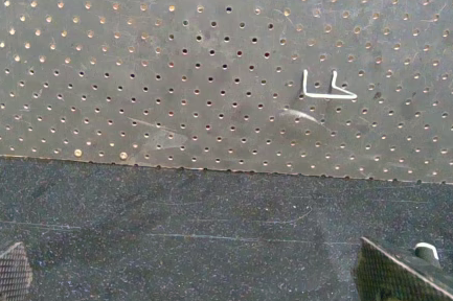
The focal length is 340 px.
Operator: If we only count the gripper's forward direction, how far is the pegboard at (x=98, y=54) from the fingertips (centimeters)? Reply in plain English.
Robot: Ignoring sideways offset, the pegboard at (x=98, y=54) is ahead of the fingertips along the tool axis by 25.6 centimeters.
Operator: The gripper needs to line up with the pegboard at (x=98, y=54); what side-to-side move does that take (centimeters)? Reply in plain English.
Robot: The left-right offset of the pegboard at (x=98, y=54) with respect to the end effector is 10.0 centimeters to the left.
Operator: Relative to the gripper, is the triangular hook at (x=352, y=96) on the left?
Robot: no
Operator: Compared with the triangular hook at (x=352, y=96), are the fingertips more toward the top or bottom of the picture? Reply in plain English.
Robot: The fingertips are closer to the bottom edge than the triangular hook at (x=352, y=96).
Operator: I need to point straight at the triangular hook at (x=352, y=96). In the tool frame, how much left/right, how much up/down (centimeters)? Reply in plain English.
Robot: Aligning the claw with the triangular hook at (x=352, y=96) in the gripper's frame takes 13.8 centimeters to the right and 3.0 centimeters down.
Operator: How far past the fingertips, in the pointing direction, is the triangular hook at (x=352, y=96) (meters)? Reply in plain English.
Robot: Only counting the approach direction, the triangular hook at (x=352, y=96) is forward of the fingertip plane by 0.228 meters.
